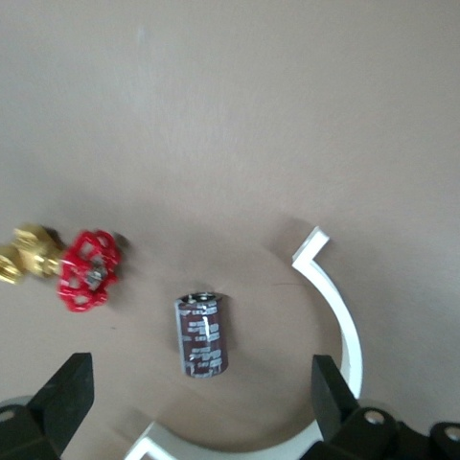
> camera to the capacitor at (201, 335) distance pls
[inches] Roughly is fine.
9in
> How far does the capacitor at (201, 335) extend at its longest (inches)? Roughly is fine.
2in
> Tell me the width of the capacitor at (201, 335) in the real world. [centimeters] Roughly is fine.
3cm
